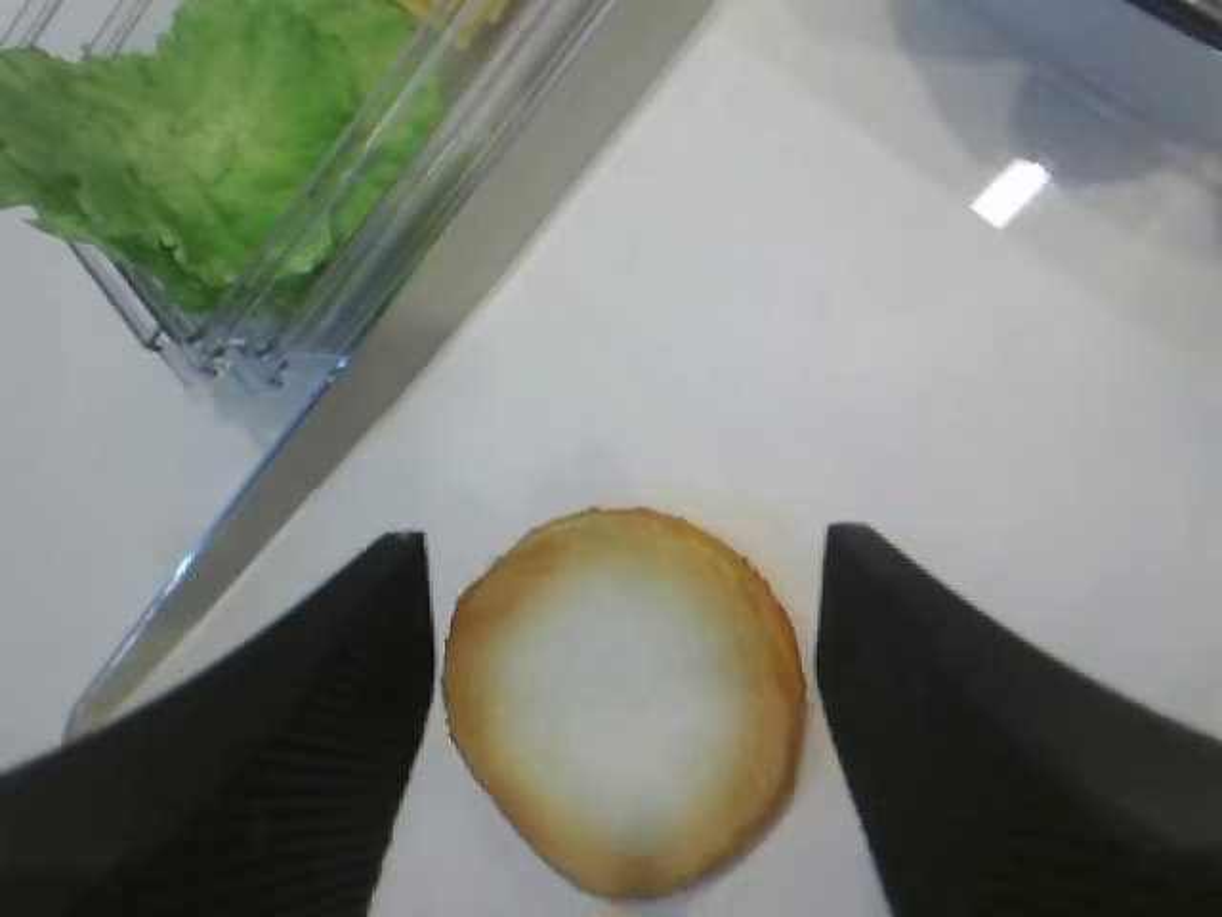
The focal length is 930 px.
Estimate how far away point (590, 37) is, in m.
0.250
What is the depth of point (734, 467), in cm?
25.2
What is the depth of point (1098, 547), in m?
0.217
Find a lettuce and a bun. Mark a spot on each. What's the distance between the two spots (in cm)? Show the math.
Lettuce: at (209, 136), depth ≈ 26.0 cm
Bun: at (623, 698), depth ≈ 24.3 cm
Offset across the image ≈ 18.8 cm
Depth offset = 26.0 - 24.3 = 1.7 cm
Total distance = √(offset across the image² + depth offset²) = √(18.8² + 1.7²) = 18.9 cm
